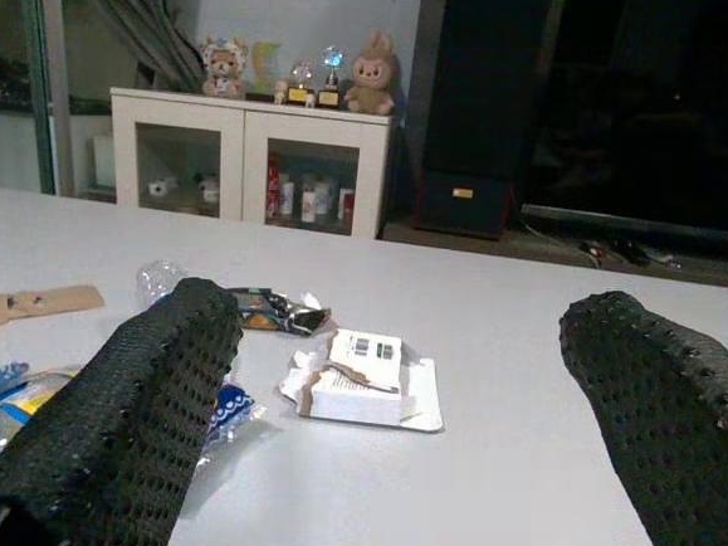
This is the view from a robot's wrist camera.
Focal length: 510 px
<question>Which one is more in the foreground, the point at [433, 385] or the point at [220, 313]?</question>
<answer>The point at [220, 313]</answer>
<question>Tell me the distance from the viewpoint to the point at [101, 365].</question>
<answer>~6.7cm</answer>
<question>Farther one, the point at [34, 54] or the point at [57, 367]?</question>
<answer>The point at [34, 54]</answer>
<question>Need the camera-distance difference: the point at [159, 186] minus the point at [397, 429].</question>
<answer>~101.5cm</answer>
